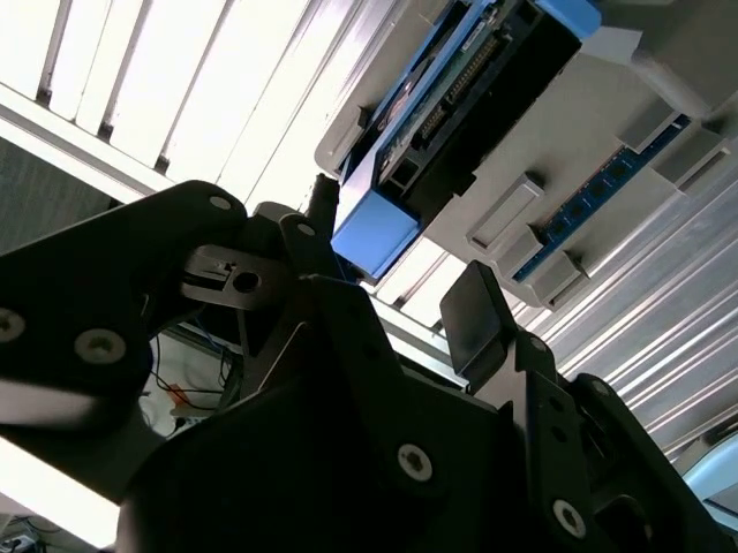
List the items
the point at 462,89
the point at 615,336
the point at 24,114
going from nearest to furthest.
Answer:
the point at 462,89 → the point at 24,114 → the point at 615,336

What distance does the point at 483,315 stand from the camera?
130 millimetres

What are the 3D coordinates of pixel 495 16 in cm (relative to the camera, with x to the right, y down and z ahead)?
(3.7, -7.5, 13.1)

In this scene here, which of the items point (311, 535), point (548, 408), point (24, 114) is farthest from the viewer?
point (24, 114)

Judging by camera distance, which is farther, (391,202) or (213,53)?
(213,53)

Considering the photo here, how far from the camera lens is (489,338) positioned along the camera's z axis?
0.398 ft

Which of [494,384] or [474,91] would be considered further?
[474,91]

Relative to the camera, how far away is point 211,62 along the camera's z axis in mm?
273

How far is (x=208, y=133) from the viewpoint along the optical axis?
0.974 ft

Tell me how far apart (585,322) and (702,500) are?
221 millimetres

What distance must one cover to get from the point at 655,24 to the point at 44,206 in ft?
4.886

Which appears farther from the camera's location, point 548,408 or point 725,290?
point 725,290

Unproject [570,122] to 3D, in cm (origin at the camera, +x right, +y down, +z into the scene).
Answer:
(12.3, -9.2, 27.5)

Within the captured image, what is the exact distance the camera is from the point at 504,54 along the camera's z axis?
0.127 m

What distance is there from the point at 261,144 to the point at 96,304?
9.83 inches

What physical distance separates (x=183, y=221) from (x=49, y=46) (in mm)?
267

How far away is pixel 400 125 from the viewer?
172 mm

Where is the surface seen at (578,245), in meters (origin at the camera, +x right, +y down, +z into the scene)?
(0.149, -0.020, 0.322)

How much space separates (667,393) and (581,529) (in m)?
0.420

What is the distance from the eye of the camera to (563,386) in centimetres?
11.3

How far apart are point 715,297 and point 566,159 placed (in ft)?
0.594

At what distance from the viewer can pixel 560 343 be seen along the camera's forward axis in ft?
1.242

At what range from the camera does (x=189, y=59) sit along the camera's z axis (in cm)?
27.3
